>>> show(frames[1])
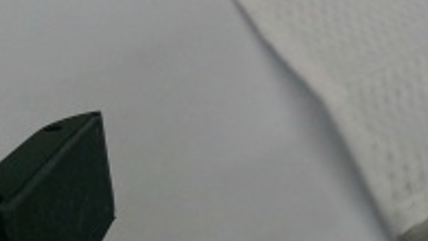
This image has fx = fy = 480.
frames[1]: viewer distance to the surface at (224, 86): 0.206 m.
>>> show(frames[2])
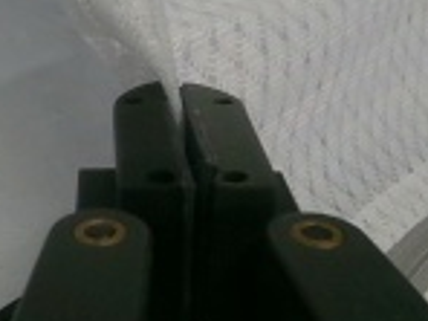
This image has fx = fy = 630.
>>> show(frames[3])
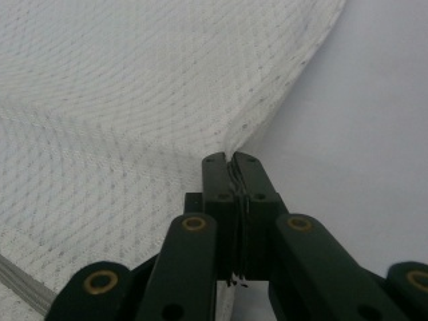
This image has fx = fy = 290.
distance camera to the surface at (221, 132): 0.130 m.
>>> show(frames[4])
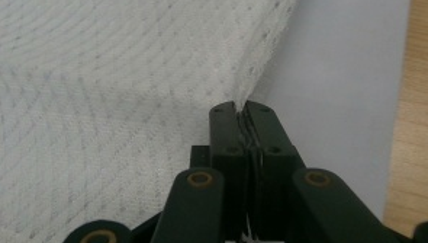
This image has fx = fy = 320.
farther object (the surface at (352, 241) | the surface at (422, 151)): The surface at (422, 151).
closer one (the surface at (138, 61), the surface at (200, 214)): The surface at (200, 214).
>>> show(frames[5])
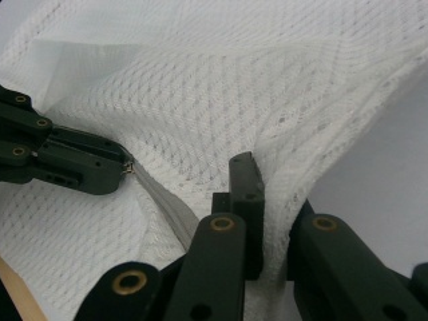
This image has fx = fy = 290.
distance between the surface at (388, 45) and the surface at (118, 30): 0.209 m.
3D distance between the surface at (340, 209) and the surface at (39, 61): 0.298 m.
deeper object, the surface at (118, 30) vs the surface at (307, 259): The surface at (118, 30).
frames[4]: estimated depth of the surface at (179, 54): 0.129 m.
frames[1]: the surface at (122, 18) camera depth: 0.219 m.
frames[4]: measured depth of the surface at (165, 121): 0.117 m.
